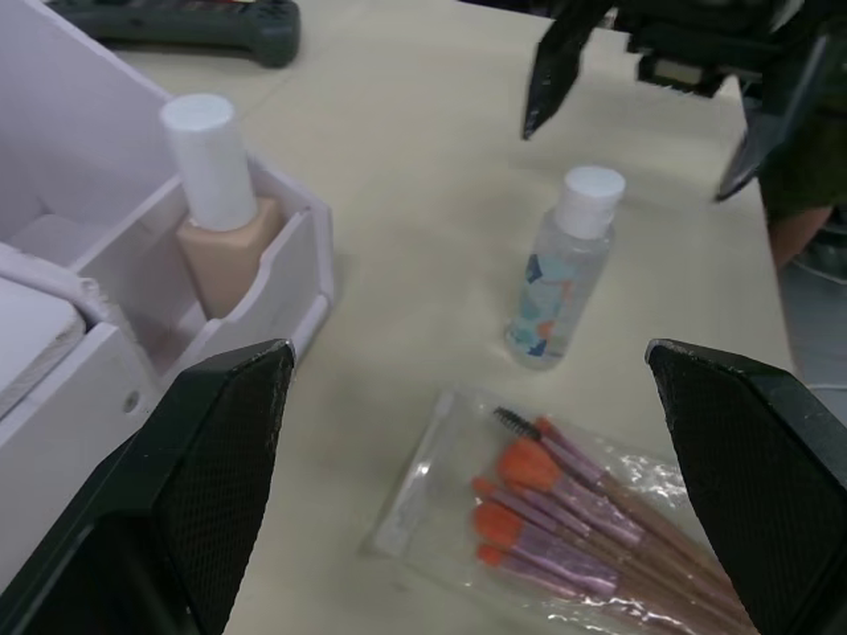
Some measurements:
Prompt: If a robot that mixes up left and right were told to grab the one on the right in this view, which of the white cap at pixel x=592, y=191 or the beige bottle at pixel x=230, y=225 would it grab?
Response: the beige bottle

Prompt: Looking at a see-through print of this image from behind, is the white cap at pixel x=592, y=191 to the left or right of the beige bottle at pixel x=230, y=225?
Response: left

